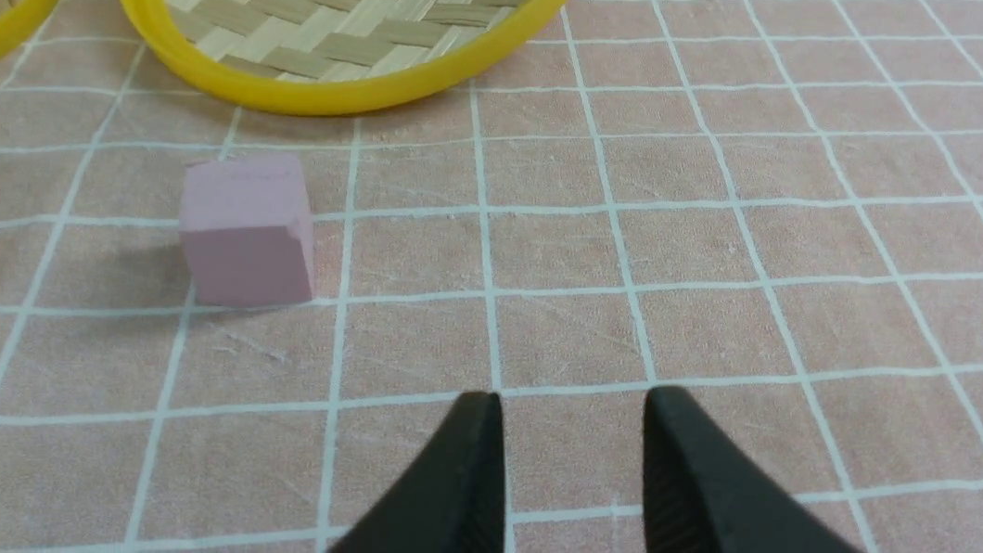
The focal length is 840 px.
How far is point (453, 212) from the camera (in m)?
0.30
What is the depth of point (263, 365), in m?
0.25
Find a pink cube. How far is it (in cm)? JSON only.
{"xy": [246, 225], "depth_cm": 24.8}
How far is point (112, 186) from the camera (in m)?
0.30
